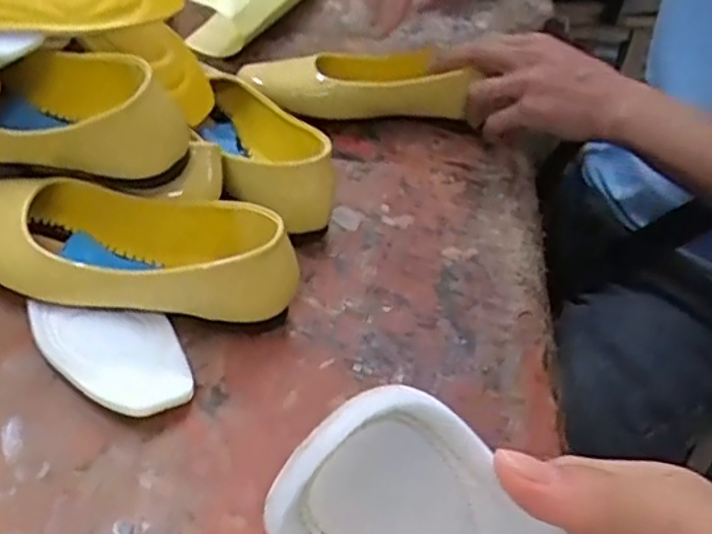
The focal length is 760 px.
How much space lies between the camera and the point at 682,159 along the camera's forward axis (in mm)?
602

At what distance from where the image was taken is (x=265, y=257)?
47.5 cm

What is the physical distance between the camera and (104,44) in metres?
0.58

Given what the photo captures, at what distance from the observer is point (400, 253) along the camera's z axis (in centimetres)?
57.9

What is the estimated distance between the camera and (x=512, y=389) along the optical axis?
1.605ft

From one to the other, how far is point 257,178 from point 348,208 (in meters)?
0.09

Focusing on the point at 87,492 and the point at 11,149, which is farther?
the point at 11,149

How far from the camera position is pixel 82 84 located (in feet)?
1.73

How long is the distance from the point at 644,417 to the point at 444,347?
0.731 feet

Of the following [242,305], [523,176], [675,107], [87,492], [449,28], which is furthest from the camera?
[449,28]

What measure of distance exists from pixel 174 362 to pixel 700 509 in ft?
1.06

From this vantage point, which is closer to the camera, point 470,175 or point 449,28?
point 470,175

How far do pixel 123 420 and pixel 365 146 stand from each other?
0.34 metres

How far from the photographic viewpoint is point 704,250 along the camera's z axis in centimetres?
65.9

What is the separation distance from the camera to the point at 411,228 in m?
0.60

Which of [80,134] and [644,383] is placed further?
[644,383]

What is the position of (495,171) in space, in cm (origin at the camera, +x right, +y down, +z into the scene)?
(12.1, -8.3, 66.9)

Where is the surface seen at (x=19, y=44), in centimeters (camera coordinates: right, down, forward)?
(-22.4, -14.8, 49.4)

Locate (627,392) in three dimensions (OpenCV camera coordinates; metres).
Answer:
(0.223, 0.104, 0.639)

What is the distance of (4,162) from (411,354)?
12.29 inches

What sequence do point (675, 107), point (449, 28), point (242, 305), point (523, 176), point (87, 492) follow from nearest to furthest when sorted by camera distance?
point (87, 492)
point (242, 305)
point (675, 107)
point (523, 176)
point (449, 28)

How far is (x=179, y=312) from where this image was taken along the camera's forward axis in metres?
0.49

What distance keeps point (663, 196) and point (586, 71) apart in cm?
15.8
